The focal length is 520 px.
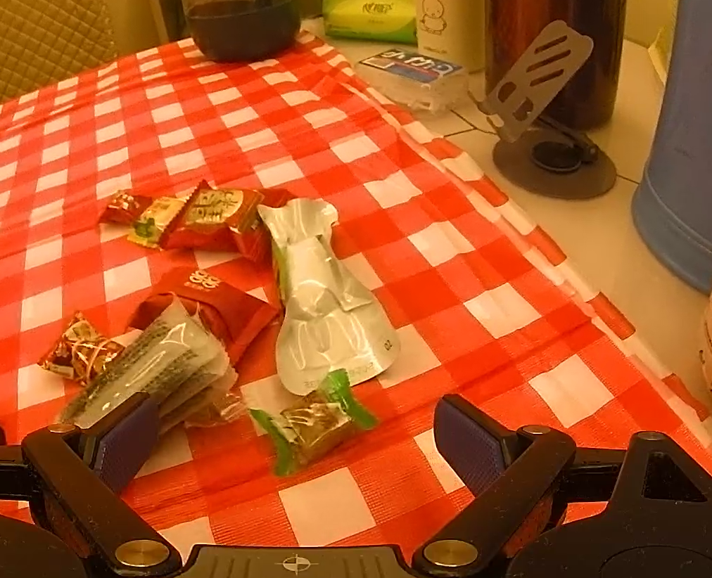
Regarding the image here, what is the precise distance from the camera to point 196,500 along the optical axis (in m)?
0.185

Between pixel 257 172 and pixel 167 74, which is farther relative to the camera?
pixel 167 74

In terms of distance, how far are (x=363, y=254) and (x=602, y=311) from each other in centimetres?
13.0

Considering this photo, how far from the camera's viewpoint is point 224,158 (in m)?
0.365

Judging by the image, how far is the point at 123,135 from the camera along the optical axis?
42.2 centimetres

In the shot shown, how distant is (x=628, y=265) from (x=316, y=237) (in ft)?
0.574

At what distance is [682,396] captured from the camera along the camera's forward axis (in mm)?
201

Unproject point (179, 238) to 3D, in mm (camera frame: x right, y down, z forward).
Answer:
(-100, -29, 288)

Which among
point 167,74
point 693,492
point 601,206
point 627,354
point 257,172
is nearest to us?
point 693,492

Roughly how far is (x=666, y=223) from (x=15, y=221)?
440 millimetres

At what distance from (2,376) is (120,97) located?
356 mm

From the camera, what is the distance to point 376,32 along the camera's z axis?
1.754ft

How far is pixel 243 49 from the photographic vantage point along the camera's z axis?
1.666 ft

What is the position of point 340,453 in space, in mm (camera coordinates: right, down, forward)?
(-5, 64, 200)

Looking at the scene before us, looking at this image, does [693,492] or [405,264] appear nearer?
[693,492]

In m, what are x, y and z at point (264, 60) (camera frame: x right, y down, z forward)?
(-0.094, -0.246, 0.521)

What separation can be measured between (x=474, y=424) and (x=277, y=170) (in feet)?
0.890

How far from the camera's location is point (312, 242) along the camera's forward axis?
0.843ft

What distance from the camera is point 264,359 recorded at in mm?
237

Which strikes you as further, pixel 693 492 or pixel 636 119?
pixel 636 119

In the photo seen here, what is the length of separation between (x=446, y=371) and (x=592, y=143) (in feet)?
0.697

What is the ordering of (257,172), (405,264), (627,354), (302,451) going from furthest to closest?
(257,172), (405,264), (627,354), (302,451)

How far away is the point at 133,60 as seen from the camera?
1.908 feet
